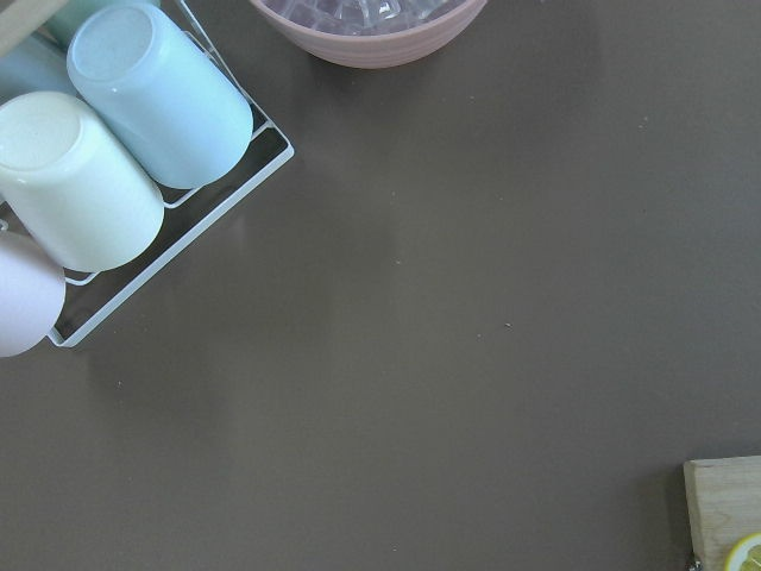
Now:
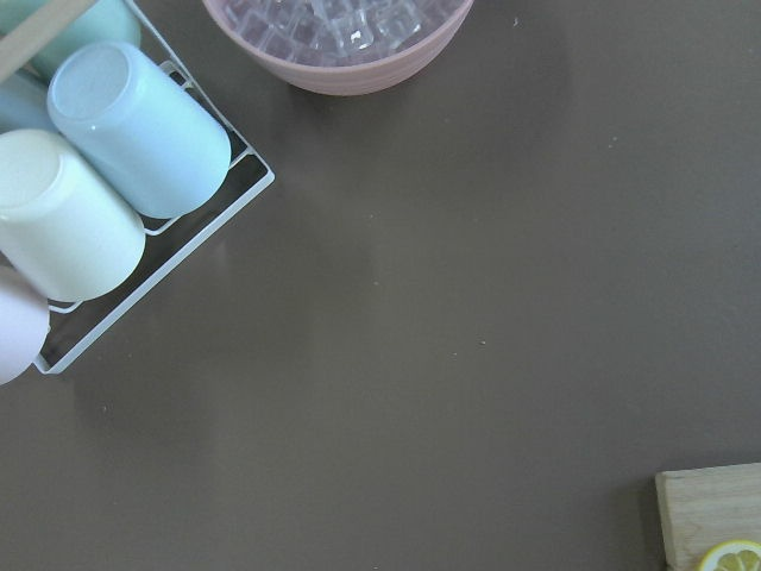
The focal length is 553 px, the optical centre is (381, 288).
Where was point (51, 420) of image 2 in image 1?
[65, 395]
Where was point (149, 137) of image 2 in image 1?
[170, 101]
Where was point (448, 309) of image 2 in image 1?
[471, 290]
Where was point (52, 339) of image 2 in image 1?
[67, 312]
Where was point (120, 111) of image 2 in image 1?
[142, 73]
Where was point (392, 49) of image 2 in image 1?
[421, 19]
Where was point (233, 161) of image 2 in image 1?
[254, 133]
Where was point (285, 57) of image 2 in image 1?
[308, 26]
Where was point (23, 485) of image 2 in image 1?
[36, 460]
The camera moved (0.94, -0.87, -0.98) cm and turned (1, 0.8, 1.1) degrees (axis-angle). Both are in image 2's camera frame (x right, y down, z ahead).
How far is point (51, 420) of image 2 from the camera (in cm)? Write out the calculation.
In image 1: (65, 395)
Lens distortion: small
Corrected for the turn = (65, 395) rotated by (-1, -0.8, -1.1) degrees = (56, 412)
Disparity in y = 412 - 420 = -8 px, too small to triangulate
Estimated depth ≈ 41.7 cm
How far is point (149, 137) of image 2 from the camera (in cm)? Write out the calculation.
In image 1: (170, 101)
Lens distortion: small
Corrected for the turn = (170, 101) rotated by (-1, -0.8, -1.1) degrees = (159, 115)
Disparity in y = 115 - 137 = -22 px
Pixels from centre = 115 - 288 = -173 px
Depth = (focal length · move down - pixels from centre · move ahead) / disparity = (553 · (-0.87) - (-173) · (-0.98)) / (-22) = (-481.11 - 169.54) / (-22) = -650.65 / (-22) = 29.6 cm
